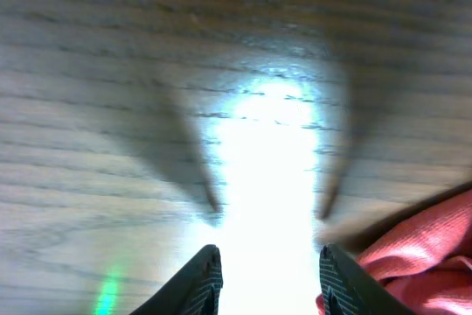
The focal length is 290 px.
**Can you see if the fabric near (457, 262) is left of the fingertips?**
No

